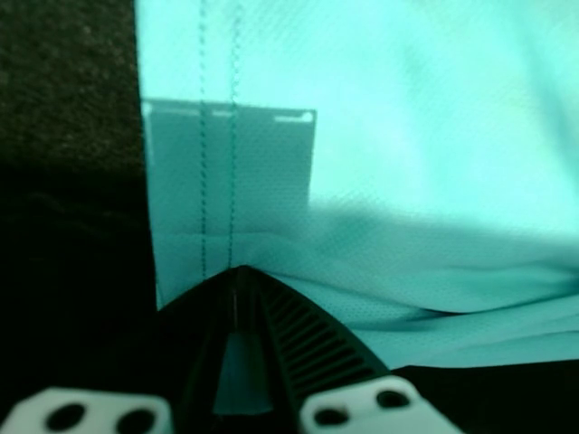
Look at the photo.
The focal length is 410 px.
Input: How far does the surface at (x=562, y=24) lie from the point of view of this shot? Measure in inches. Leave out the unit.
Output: 4.4
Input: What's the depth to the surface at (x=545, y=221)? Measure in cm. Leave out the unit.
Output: 13.3
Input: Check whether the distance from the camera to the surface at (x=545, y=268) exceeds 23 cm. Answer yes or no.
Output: no
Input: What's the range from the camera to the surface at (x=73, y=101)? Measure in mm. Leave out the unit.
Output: 102
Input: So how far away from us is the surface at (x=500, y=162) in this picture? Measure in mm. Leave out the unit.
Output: 127
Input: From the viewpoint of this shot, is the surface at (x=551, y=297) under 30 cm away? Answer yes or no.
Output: yes
